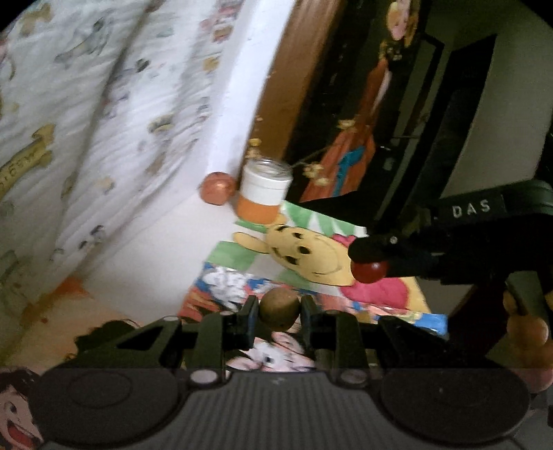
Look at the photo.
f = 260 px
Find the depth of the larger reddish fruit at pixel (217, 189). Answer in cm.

45.2 cm

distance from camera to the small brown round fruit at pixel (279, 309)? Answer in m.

0.130 m

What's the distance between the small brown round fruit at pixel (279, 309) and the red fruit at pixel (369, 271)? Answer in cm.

8.1 cm

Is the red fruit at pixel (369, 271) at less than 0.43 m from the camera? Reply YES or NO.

YES

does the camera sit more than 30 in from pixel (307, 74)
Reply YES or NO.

NO

